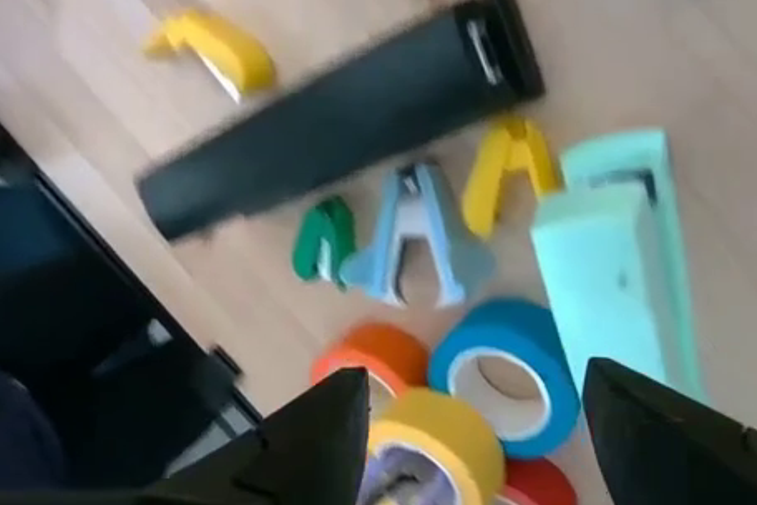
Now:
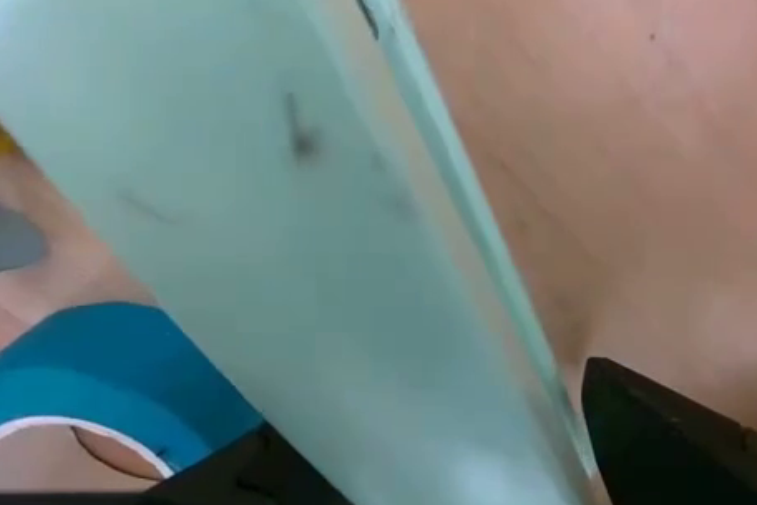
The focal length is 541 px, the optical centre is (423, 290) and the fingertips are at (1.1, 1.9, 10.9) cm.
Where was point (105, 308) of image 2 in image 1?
[514, 299]
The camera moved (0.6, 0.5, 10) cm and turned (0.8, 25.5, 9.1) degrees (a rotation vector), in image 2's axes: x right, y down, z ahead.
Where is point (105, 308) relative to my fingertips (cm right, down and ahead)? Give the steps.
Match in image 1: (514, 299)
Lens distortion: small
With the camera's turn undone = (514, 299) rotated by (-0.8, -25.5, -9.1) degrees = (270, 312)
Shift in x = 270 − 105 = 165 px
Pixels from centre = 270 − 423 = -153 px
Depth = (focal length × move right − pixels from centre × move ahead) ÷ shift = (541 × 0.6 − (-153) × 10) ÷ 165 = (324.6 − (-1530)) ÷ 165 = 1854.6 ÷ 165 = 11.2 cm
Right of the camera = (x − centre x) × depth ÷ focal length = (105 − 423) × 11.2 ÷ 541 = -6.6 cm
Down from the camera = (y − centre y) × depth ÷ focal length = (308 − 290) × 11.2 ÷ 541 = 0.4 cm
Offset = (right, down, depth) − fingertips = (-6.6, 0.4, 11.2) − (1.1, 1.9, 10.9) = (-7.7, -1.5, 0.3) cm
Between the fingers? no
